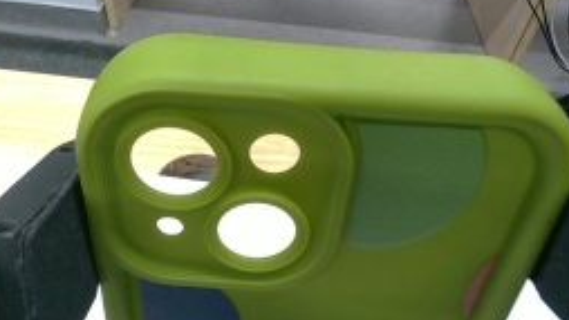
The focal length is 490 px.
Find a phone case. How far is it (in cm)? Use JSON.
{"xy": [314, 276], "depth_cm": 8.4}
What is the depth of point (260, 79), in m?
0.068
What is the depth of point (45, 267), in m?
0.068
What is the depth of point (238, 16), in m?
1.589
